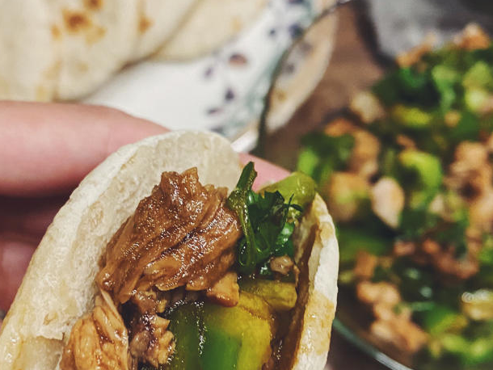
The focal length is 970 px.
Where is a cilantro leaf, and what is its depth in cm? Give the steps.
Position in the image: (262, 224)
Edge pixels: (251, 161), (267, 274)
Size in pixels = √((267 - 251)² + (274 - 161)²) = 114 px
True size ≈ 2.8 cm
Distance = focal length × true size / size in pixels = 970 × 2.8 / 114 = 23.8 cm
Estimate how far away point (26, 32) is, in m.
0.36
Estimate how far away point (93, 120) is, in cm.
29.1
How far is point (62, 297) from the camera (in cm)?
22.2
